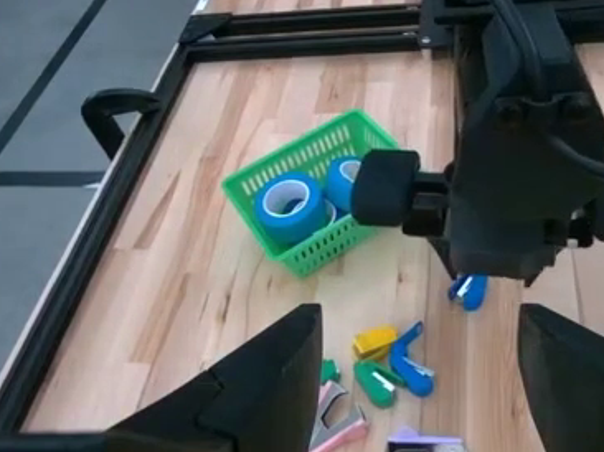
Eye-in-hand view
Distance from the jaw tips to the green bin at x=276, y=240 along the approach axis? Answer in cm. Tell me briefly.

About 34.0cm.

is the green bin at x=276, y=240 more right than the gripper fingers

No.

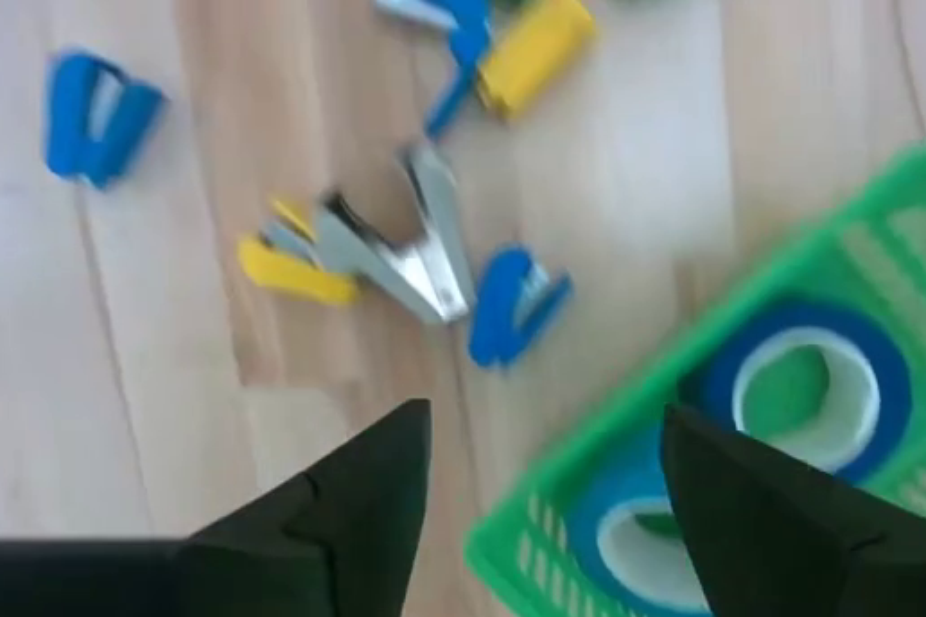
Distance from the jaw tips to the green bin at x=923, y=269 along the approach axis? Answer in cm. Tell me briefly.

About 6.0cm.

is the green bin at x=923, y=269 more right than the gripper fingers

Yes.

